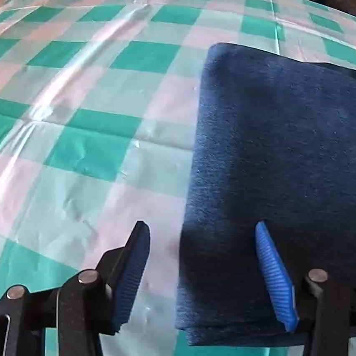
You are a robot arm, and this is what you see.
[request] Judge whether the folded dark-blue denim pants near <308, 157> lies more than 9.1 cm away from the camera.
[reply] yes
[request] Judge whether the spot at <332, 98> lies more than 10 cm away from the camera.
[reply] yes
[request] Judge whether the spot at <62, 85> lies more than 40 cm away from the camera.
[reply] no
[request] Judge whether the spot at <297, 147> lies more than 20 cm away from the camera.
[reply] no
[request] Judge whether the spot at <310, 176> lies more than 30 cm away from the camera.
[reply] no
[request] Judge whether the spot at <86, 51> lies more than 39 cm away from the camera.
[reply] no
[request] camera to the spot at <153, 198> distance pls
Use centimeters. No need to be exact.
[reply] Approximately 15 cm.
